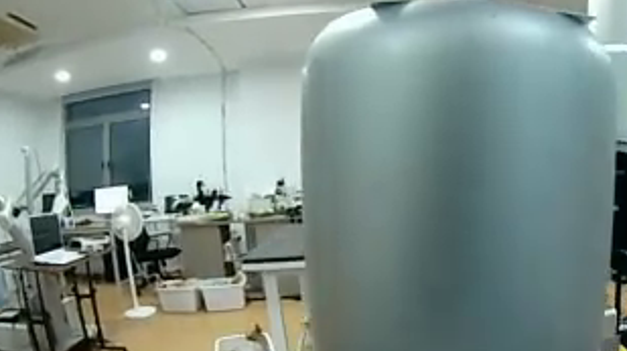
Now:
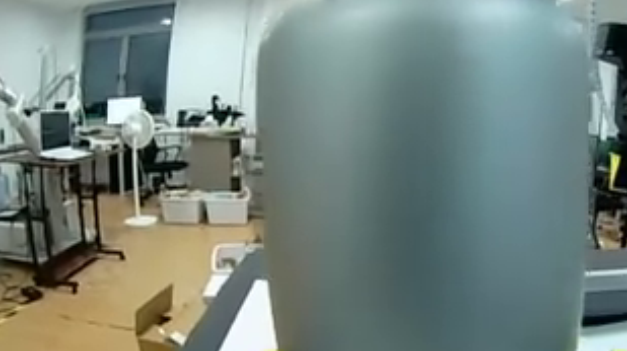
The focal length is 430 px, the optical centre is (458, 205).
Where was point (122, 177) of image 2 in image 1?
[117, 268]
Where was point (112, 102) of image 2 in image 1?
[99, 191]
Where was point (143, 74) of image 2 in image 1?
[126, 160]
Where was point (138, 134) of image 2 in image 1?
[128, 227]
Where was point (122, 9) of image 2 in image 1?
[100, 96]
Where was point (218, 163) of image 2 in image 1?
[209, 250]
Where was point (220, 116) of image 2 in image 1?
[206, 202]
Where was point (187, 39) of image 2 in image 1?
[166, 124]
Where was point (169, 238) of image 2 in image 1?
[170, 329]
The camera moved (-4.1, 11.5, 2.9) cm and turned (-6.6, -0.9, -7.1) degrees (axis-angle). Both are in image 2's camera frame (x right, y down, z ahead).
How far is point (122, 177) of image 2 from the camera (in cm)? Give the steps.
Match in image 1: (117, 268)
Lens distortion: too large to triangulate
Depth ≈ 382.8 cm
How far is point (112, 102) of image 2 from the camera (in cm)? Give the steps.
Match in image 1: (99, 191)
Lens distortion: too large to triangulate
Depth ≈ 401.6 cm
